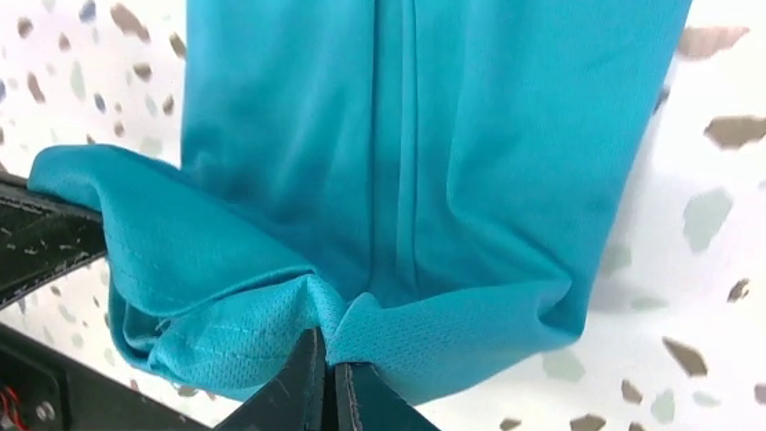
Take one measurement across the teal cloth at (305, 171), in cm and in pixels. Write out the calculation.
True size: about 20.1 cm
Endpoints: (32, 171), (628, 171)
Apparent size = 628 - 32 = 596 px
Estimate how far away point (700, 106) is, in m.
0.176
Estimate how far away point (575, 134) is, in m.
0.190
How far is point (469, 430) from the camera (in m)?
0.252
